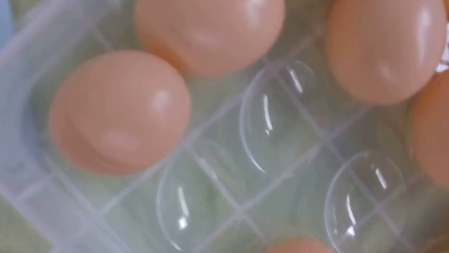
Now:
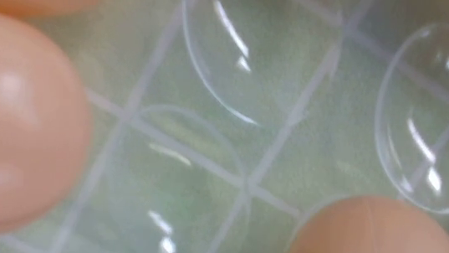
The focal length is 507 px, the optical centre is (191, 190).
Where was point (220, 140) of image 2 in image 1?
[234, 176]
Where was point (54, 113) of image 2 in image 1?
[177, 120]
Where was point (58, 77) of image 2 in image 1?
[185, 103]
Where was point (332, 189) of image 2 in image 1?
[289, 230]
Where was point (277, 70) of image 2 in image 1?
[281, 147]
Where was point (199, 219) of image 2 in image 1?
[204, 221]
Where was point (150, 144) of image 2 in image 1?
[193, 163]
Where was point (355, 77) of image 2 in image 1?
[322, 167]
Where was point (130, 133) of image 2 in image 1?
[184, 153]
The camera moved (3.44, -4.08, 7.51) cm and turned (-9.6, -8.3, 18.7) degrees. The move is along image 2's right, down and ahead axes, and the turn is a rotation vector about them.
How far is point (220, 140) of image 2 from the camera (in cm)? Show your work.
Match in image 1: (234, 176)
Lens distortion: small
With the camera's turn undone = (234, 176) rotated by (9.6, 8.3, -18.7) degrees = (289, 64)
Parallax in y = 64 - 140 = -76 px
Pixels from centre = 64 - 190 = -126 px
Depth = (focal length · move down - pixels from centre · move ahead) / parallax = (507 · (-4.08) - (-126) · 7.51) / (-76) = (-2068.56 - (-946.26)) / (-76) = -1122.3 / (-76) = 14.8 cm
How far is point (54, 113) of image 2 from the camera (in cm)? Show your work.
Match in image 1: (177, 120)
Lens distortion: small
With the camera's turn undone = (177, 120) rotated by (9.6, 8.3, -18.7) degrees = (214, 28)
Parallax in x = 214 - 54 = 160 px
Pixels from centre = 214 - 191 = 23 px
Depth = (focal length · move right - pixels from centre · move ahead) / parallax = (507 · 3.44 - 23 · 7.51) / 160 = (1744.08 - 172.73) / 160 = 1571.35 / 160 = 9.8 cm
